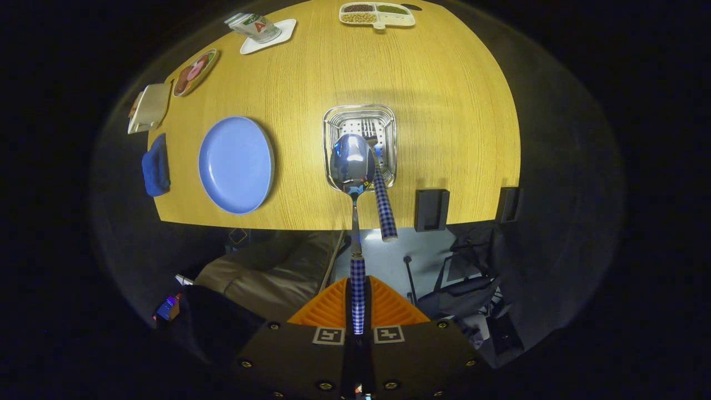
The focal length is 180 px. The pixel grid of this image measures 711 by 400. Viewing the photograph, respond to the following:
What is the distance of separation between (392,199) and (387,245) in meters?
0.956

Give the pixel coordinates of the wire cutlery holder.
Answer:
(389,119)

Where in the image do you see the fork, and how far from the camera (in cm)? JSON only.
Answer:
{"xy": [383, 203], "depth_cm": 17.1}

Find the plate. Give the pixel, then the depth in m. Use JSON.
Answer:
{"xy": [236, 164], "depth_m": 0.293}

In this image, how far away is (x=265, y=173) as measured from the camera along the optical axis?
29.1cm

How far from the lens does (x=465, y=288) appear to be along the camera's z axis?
2.462ft

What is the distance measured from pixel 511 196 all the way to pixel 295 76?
19.06 inches

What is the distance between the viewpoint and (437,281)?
1.011 metres

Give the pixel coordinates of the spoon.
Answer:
(352, 162)

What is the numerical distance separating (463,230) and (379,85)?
1.232 metres

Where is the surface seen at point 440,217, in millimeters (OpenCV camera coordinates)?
(140, 20, 294)

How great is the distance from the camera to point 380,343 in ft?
0.180

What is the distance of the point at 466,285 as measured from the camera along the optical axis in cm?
75.6

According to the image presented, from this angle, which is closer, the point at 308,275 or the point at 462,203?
the point at 462,203

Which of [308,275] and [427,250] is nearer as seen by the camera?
[308,275]

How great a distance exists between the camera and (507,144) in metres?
0.243

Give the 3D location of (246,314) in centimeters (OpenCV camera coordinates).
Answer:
(-19.9, 21.5, 21.8)

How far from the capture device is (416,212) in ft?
0.989

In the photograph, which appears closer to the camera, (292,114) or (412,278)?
(292,114)

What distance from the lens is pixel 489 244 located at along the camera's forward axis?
114.8cm

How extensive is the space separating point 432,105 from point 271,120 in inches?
11.09
